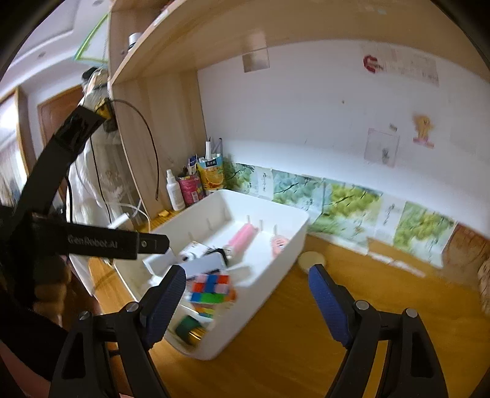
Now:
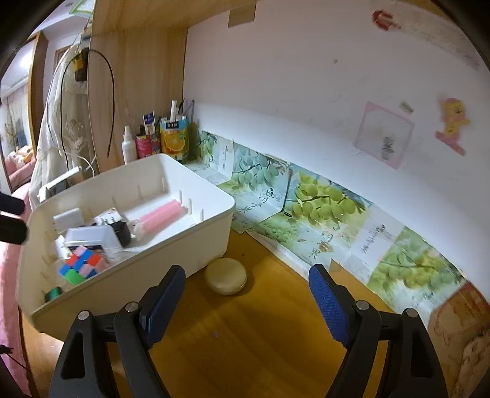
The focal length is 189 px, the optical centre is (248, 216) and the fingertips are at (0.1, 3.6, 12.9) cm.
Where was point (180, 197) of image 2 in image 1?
[249, 221]
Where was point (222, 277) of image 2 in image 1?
[311, 263]
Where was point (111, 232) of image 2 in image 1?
[221, 257]
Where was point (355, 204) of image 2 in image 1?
[372, 196]
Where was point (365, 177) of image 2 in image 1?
[375, 177]
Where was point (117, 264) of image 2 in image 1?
[258, 274]
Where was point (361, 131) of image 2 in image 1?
[367, 149]
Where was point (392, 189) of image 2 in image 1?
[393, 181]
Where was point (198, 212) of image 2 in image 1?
[271, 228]
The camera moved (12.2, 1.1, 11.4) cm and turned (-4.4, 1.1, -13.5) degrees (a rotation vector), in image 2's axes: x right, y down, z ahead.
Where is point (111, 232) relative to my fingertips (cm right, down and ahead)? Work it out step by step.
In image 1: (221, 257)
Lens distortion: too large to triangulate
Depth: about 20.8 cm
Right of the camera: about -18.7 cm
Down from the camera: about 2.1 cm
Offset = (right, down, depth) - fingertips = (-18.7, 2.1, 20.8) - (0.1, 3.6, 12.9) = (-18.8, -1.5, 7.9) cm
If I closed now, would that point be between the fingertips? no
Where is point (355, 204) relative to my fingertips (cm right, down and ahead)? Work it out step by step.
In image 1: (372, 196)
Lens distortion: too large to triangulate
Depth: about 25.2 cm
Right of the camera: about 16.1 cm
Down from the camera: about -1.8 cm
Offset = (right, down, depth) - fingertips = (16.1, -1.8, 25.2) - (0.1, 3.6, 12.9) = (16.0, -5.4, 12.3) cm
If I closed now, would that point be between the fingertips? no
